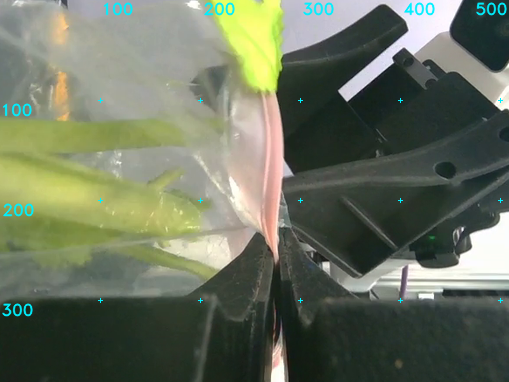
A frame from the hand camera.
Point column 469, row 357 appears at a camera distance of 29 millimeters.
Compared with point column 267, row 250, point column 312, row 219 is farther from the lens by 36 millimeters.
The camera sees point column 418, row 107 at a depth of 187 millimeters.
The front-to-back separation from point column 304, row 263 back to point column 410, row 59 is 106 millimeters.
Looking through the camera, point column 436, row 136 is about 178 millimeters away.
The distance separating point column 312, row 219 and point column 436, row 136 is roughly 81 millimeters.
